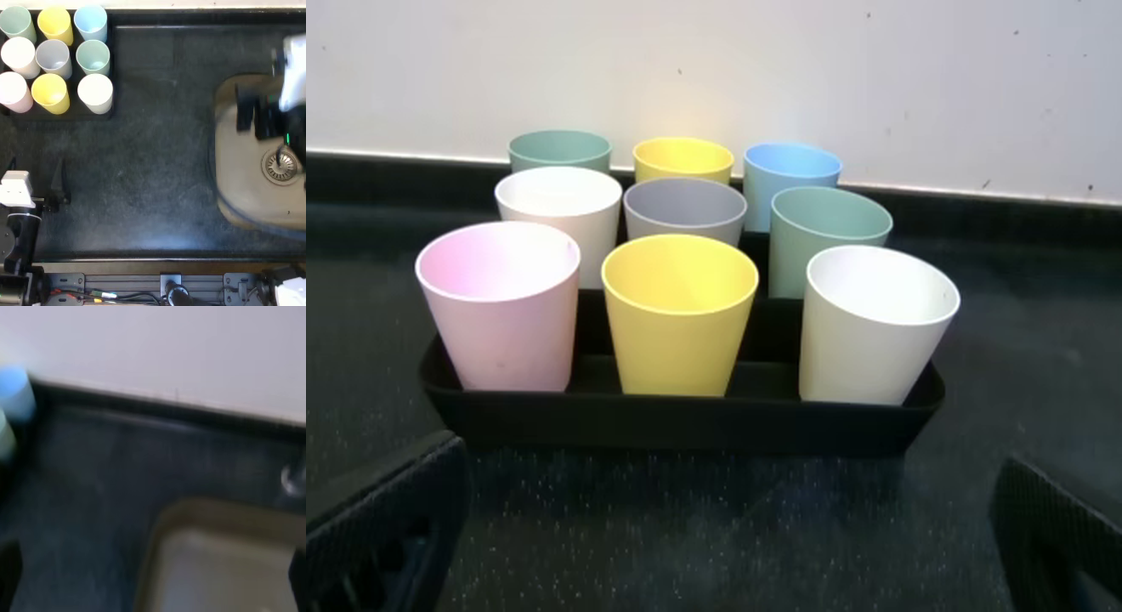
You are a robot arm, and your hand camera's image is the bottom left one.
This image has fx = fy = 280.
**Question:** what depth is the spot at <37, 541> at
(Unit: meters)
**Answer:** Somewhere near 0.414 meters.

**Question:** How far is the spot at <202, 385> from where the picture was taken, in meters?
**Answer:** It's 0.453 meters away.

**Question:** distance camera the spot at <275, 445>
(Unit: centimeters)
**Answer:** The spot at <275, 445> sits about 49.6 centimeters away.

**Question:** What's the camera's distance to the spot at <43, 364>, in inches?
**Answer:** Estimated at 19.2 inches.

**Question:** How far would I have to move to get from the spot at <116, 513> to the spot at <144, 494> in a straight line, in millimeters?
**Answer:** roughly 54 millimeters

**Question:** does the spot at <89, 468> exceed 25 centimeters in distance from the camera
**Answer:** Yes

